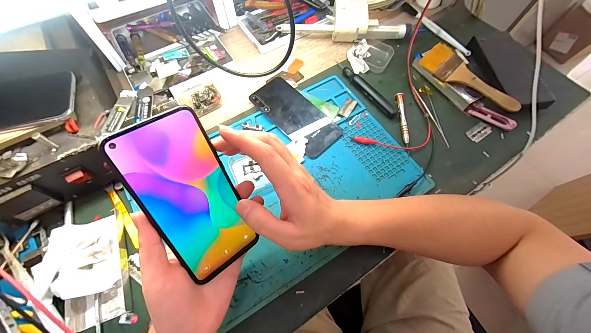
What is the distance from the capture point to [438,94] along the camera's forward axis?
0.43 meters

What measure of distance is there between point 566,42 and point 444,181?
7.186ft

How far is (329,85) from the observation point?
1.436 ft

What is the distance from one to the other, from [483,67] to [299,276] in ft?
1.59

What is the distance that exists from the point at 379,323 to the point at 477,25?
0.65 meters

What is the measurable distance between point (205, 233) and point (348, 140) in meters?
0.25

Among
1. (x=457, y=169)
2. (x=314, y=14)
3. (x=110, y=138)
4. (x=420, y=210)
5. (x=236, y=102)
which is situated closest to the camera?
(x=110, y=138)

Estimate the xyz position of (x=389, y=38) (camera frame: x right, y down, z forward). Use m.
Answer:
(0.183, -0.249, 0.488)

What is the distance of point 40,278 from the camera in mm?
294

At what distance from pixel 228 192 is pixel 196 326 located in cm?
12.4

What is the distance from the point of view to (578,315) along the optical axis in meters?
0.21

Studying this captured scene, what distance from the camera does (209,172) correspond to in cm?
23.2

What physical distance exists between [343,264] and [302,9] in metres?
0.49

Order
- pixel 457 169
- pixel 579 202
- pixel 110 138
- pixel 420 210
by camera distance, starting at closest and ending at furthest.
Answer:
pixel 110 138, pixel 420 210, pixel 457 169, pixel 579 202

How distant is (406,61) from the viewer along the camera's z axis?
1.507ft

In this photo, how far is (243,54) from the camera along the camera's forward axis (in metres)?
0.47

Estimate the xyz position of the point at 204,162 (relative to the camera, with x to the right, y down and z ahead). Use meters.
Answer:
(-0.083, -0.004, 0.228)

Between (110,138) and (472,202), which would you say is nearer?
(110,138)

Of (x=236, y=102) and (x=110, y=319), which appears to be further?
(x=236, y=102)

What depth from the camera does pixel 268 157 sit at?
0.22m

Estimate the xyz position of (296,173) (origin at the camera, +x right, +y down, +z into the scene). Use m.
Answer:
(0.001, 0.006, 0.235)

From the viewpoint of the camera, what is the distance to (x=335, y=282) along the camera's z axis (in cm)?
30.8

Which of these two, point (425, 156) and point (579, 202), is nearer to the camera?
point (425, 156)
